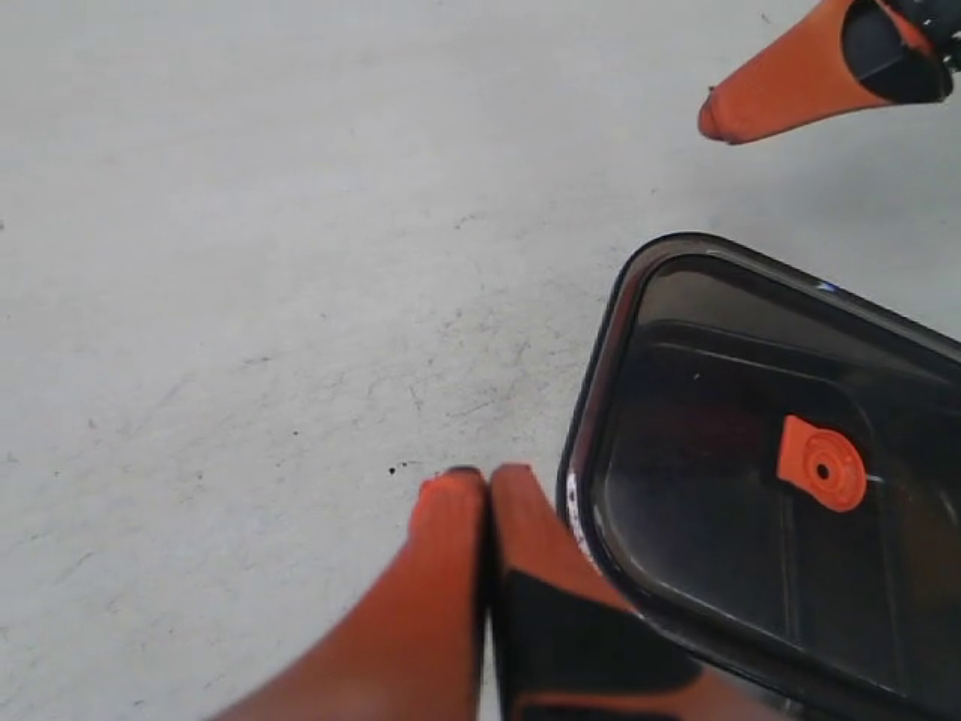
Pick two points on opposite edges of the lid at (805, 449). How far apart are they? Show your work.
Physical size ≈ 16.4 cm
Endpoints: (731, 671), (856, 297)
Apparent size = √((856 - 731)² + (671 - 297)²) = 394 px
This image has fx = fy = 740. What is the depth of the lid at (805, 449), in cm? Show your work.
Distance from the camera = focal length × physical size / apparent size = 740 × 16.4 / 394 = 30.8 cm
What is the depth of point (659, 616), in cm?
27.6
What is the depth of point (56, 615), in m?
0.253
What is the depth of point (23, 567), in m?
0.257
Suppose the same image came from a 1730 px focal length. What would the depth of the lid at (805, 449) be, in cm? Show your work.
Distance from the camera = focal length × physical size / apparent size = 1730 × 16.4 / 394 = 72.0 cm
